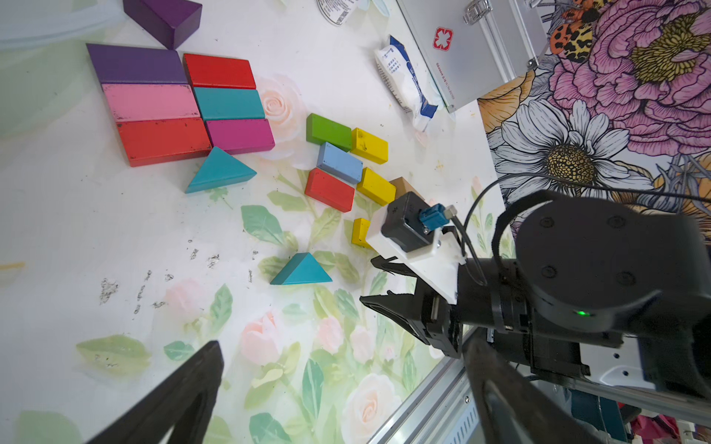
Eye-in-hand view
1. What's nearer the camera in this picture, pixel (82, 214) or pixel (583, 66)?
Pixel (82, 214)
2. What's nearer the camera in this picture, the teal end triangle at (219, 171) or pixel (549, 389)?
The teal end triangle at (219, 171)
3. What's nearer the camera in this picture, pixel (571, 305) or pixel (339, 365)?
Pixel (571, 305)
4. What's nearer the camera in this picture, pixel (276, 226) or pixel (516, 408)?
Pixel (516, 408)
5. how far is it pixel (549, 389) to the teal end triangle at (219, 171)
849 mm
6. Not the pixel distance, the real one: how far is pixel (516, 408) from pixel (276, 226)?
235 mm
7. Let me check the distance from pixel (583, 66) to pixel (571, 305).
676 mm
